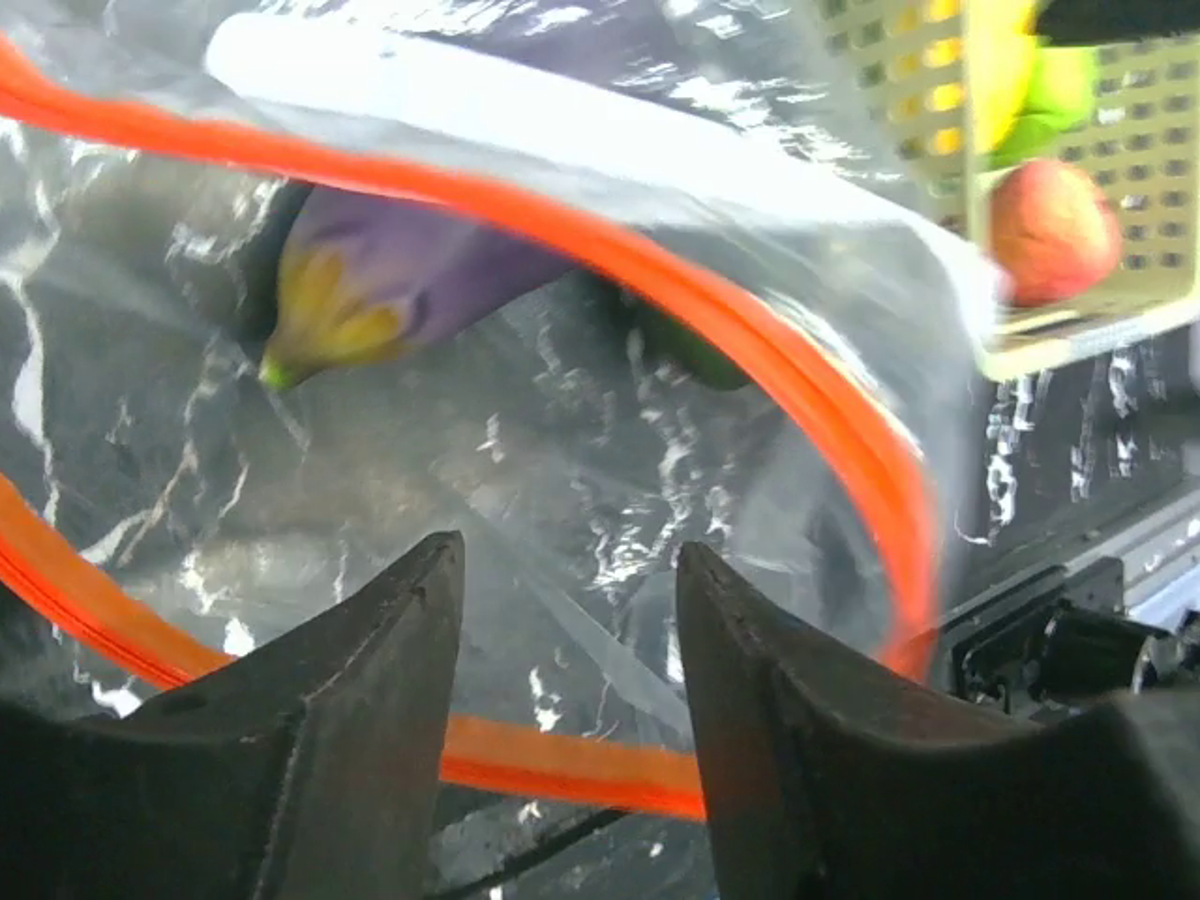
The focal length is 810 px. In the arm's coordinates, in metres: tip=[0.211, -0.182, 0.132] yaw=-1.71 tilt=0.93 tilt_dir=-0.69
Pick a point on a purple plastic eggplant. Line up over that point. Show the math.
Purple plastic eggplant: at (407, 282)
Spot straight below the gripper: (341, 474)
Gap right in the picture ≈ 0.001 m
Gap up in the picture ≈ 0.054 m
Picture right, in the arm's axes = (cos(yaw), sin(yaw)) = (cos(-1.71), sin(-1.71)) = (-0.139, -0.990)
Picture up, in the arm's axes = (-sin(yaw), cos(yaw)) = (0.990, -0.139)
Move = gap right × picture right + gap up × picture up = 0.001 × (-0.139, -0.990) + 0.054 × (0.990, -0.139) = (0.053, -0.008) m
Target = tip + move = (0.211, -0.182) + (0.053, -0.008) = (0.264, -0.190) m
Length of the move = √(0.053² + (-0.008)²) = 0.054 m
Already lined up (within 0.02 m)? 0.054 ≥ 0.02, so no
